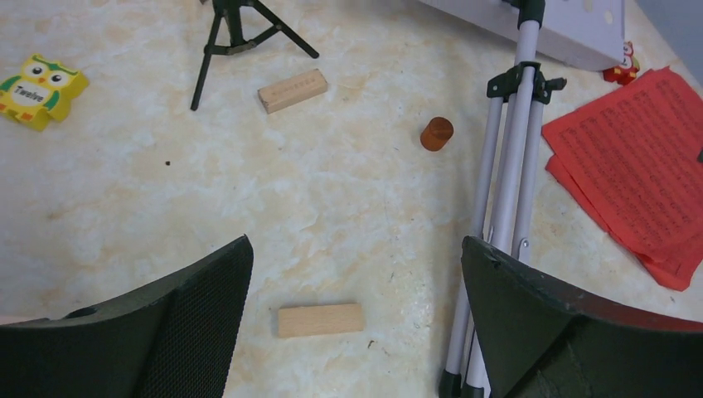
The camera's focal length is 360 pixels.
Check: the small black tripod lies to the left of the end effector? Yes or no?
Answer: yes
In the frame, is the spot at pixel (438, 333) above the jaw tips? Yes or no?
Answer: no
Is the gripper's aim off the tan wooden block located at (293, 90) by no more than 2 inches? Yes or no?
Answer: no
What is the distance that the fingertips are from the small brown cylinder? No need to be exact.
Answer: 11 inches
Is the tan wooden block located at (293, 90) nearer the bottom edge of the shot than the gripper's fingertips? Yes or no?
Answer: no
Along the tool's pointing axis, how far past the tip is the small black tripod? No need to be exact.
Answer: 12 inches
